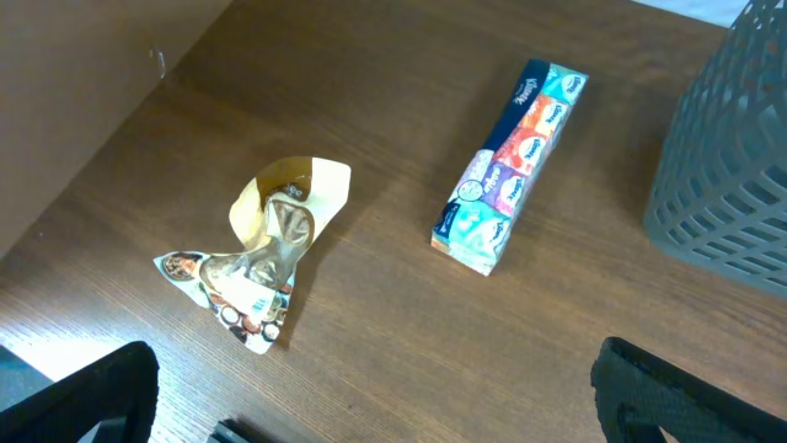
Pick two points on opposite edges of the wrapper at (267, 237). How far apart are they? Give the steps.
Real size ≈ 19.9 cm
Edges: (208, 308), (332, 161)
Apparent size = √((332 - 208)² + (308 - 161)²) = 192 px
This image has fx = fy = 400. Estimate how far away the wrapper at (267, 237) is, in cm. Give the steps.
Distance = focal length × real size / apparent size = 400 × 19.9 / 192 = 41.5 cm
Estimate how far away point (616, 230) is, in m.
0.454
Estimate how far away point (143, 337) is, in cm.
43.5
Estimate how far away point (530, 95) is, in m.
0.458
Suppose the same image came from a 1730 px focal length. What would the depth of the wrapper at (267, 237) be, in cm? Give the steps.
Distance = focal length × real size / apparent size = 1730 × 19.9 / 192 = 179.3 cm
